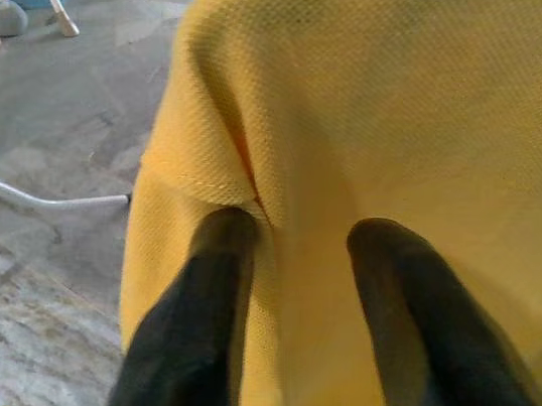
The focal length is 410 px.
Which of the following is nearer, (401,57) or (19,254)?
(401,57)

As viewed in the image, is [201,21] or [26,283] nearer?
[201,21]

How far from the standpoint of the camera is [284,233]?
101mm

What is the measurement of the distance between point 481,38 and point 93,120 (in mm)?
1320

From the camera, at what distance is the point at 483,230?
0.432 ft

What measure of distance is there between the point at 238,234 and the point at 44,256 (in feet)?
3.226

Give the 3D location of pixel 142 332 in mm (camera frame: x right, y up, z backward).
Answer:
(-20, -21, -65)

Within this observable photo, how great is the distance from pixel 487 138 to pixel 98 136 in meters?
1.247

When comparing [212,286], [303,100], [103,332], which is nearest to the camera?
[212,286]

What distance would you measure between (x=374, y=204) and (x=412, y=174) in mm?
12

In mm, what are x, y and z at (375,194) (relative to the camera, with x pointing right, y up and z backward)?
(28, 2, -108)

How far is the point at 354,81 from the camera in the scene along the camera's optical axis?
3.45 inches

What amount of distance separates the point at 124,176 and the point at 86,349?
470mm

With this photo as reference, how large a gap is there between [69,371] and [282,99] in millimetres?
847

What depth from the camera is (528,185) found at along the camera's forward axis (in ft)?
0.381

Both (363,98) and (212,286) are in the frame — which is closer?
(212,286)

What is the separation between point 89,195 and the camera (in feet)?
3.443

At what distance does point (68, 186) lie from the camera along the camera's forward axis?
1.062 meters

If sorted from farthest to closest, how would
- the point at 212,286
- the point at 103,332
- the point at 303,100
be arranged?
the point at 103,332
the point at 303,100
the point at 212,286

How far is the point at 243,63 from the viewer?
2.99 inches

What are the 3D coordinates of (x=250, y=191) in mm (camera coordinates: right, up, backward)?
(-4, 2, -90)

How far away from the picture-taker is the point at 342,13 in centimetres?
7.8

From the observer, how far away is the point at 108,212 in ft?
3.344
